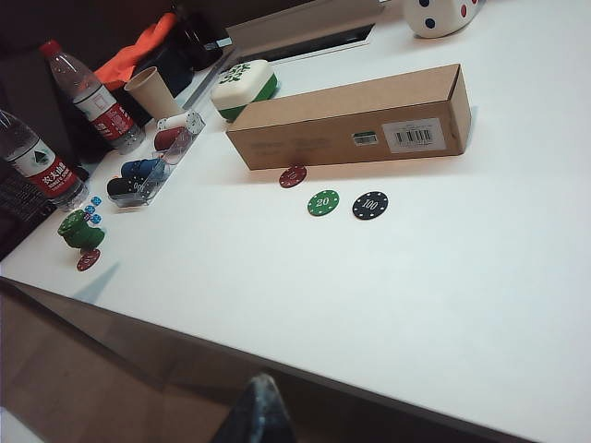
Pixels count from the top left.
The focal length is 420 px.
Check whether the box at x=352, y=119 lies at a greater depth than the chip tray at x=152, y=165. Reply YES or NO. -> NO
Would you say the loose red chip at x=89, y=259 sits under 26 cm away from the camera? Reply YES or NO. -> NO
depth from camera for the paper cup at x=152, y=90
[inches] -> Roughly 32.0 in from the viewpoint.
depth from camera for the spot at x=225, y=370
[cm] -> It's about 122.5 cm away.
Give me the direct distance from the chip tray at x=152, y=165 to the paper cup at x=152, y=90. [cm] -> 22.3 cm or so.
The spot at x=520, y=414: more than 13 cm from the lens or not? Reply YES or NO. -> YES
